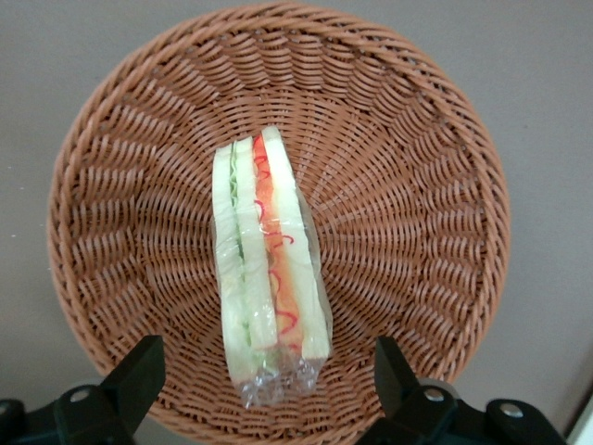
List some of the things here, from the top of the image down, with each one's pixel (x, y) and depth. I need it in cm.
- brown wicker basket: [402, 180]; 26.3 cm
- wrapped sandwich: [276, 317]; 16.7 cm

